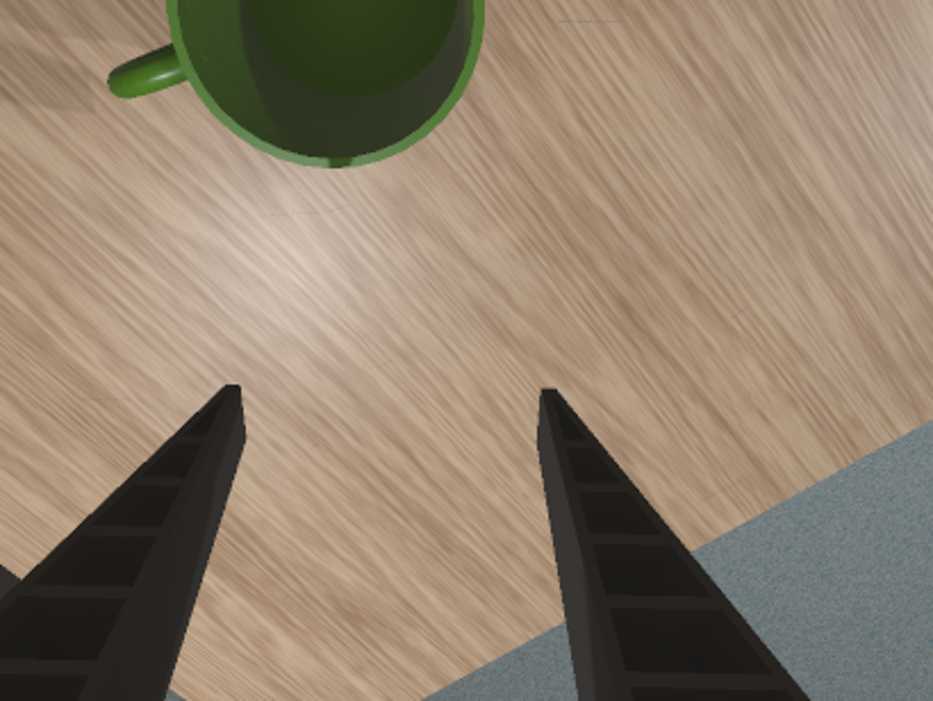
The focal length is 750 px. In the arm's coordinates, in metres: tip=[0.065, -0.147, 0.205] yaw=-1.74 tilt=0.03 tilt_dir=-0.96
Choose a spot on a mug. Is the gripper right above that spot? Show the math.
Mug: pixel (319, 5)
Going straight down, the gripper lands at: (403, 189)
Error right in the image ≈ -0.031 m
Error up in the image ≈ 0.075 m
Image right, in the arm's axes = (cos(yaw), sin(yaw)) = (cos(-1.74), sin(-1.74)) = (-0.168, -0.986)
Image up, in the arm's axes = (-sin(yaw), cos(yaw)) = (0.986, -0.168)
Move = error right × image right + error up × image up = -0.031 × (-0.168, -0.986) + 0.075 × (0.986, -0.168) = (0.079, 0.018) m
Target = tip + move = (0.065, -0.147) + (0.079, 0.018) = (0.144, -0.129) m
Length of the move = √(0.079² + 0.018²) = 0.081 m
Lined up (within 0.02 m)? 0.081 ≥ 0.02, so no
